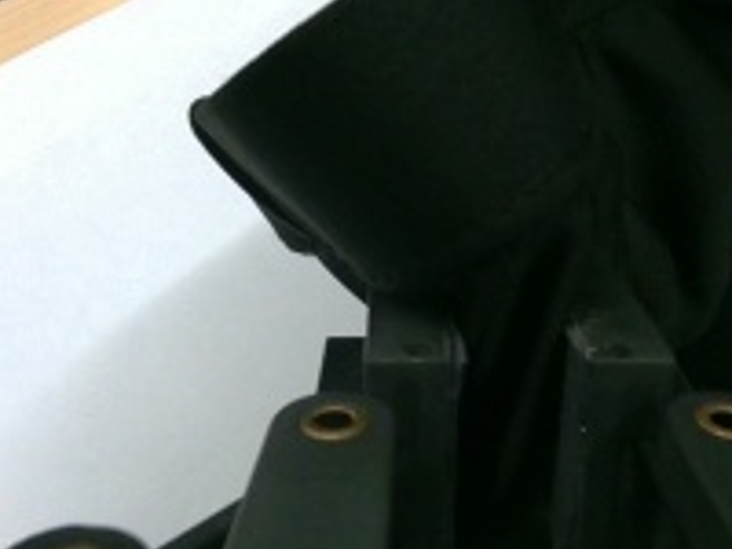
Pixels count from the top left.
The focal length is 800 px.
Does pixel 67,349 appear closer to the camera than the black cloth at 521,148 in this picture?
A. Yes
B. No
B
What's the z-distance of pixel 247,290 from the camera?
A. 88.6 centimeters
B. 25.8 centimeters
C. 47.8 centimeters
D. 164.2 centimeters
B
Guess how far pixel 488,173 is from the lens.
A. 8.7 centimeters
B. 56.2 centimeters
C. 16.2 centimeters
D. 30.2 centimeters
A
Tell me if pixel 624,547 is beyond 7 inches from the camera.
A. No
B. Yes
A
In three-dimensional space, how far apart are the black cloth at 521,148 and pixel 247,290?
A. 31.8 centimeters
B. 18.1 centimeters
B
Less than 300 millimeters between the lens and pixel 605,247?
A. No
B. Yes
B
